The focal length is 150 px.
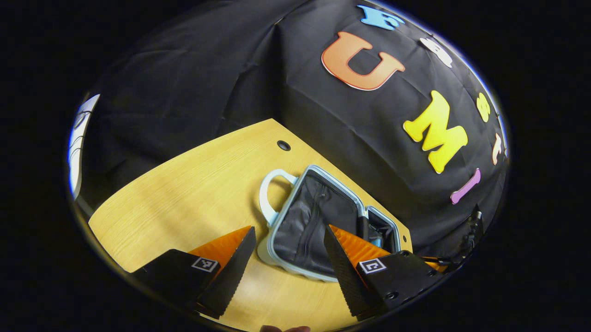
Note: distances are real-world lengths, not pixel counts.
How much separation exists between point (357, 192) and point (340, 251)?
529mm

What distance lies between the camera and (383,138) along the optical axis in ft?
1.576

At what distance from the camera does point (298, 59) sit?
0.403 metres

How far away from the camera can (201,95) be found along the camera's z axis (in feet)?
1.293

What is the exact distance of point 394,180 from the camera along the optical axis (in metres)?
0.548

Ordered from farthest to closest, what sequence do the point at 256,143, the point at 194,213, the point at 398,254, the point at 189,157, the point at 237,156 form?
the point at 256,143 > the point at 237,156 > the point at 189,157 > the point at 194,213 > the point at 398,254

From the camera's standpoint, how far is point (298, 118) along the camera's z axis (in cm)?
54.4

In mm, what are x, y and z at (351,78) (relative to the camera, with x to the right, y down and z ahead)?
(203, -362, 403)

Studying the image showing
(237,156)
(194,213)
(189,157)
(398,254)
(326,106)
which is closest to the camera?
(398,254)

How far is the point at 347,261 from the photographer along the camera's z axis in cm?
7.6

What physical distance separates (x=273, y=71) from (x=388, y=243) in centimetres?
83.4

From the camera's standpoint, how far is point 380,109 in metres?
0.432

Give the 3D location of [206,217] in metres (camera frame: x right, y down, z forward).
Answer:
(-0.143, 0.091, 0.193)

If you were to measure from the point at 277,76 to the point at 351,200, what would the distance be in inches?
22.10

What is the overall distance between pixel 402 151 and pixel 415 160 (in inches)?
3.39

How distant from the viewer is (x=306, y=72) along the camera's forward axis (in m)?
0.429

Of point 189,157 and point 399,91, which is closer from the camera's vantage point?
point 189,157

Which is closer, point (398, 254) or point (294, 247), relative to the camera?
point (398, 254)

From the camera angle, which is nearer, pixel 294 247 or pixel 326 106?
pixel 294 247

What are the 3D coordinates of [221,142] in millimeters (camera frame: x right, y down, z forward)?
(-180, -70, 325)

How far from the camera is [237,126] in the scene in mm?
609

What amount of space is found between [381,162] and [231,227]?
579 millimetres

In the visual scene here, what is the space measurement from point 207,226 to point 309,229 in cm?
18.0
